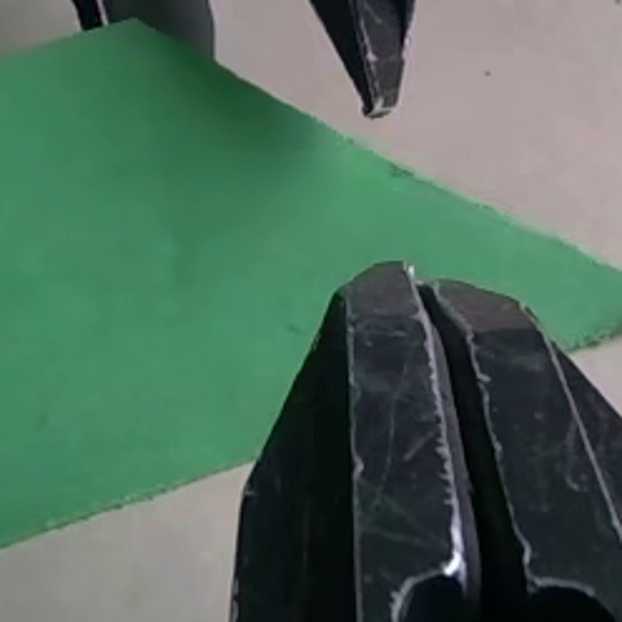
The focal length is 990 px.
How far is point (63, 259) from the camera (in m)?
0.15
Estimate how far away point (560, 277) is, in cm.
16.5
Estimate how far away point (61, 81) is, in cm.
15.2
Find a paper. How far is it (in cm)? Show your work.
Pixel: (16, 292)
Opposite edges: (75, 39), (222, 468)
Span in pixels = √((222 − 75)² + (468 − 39)²) = 453 px
Actual span ≈ 6.9 cm
Depth = focal length × actual span / span in pixels = 990 × 6.9 / 453 = 15.1 cm
